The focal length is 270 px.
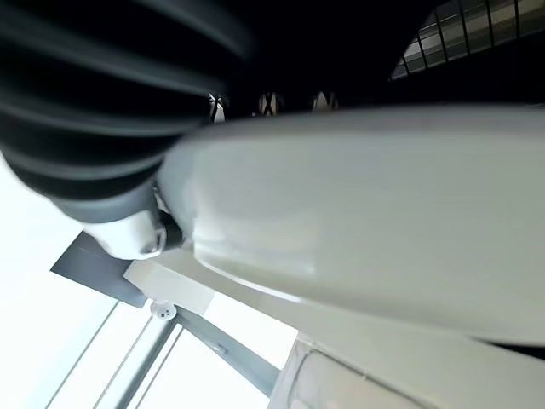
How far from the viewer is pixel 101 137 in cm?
6.3

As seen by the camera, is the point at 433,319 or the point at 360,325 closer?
the point at 433,319

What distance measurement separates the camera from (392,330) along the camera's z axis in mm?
120

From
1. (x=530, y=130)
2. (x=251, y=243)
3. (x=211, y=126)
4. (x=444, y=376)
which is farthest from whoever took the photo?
(x=444, y=376)

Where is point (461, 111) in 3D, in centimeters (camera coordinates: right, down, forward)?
(4.1, -2.2, 5.5)

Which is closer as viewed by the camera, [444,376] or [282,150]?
[282,150]

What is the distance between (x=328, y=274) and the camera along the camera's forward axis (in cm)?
8.9

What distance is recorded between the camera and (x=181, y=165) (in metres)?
0.082

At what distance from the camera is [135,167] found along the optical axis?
0.234 feet

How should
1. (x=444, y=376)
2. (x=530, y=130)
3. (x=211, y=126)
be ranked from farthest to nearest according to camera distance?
(x=444, y=376) > (x=211, y=126) > (x=530, y=130)

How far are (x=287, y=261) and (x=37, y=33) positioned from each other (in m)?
0.082

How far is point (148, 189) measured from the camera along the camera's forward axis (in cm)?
8.4

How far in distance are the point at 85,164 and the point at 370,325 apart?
0.415 feet

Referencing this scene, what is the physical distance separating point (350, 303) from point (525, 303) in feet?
0.149

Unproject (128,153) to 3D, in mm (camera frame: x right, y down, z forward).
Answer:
(-33, -16, 67)

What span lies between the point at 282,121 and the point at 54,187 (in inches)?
2.48

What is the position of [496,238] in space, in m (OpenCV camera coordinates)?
(0.057, 0.005, 0.064)

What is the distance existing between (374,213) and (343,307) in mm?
39

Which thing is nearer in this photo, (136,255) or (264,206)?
(264,206)

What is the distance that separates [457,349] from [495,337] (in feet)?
0.113

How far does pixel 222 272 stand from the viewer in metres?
0.116

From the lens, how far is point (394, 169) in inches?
2.43

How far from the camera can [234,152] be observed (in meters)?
0.073
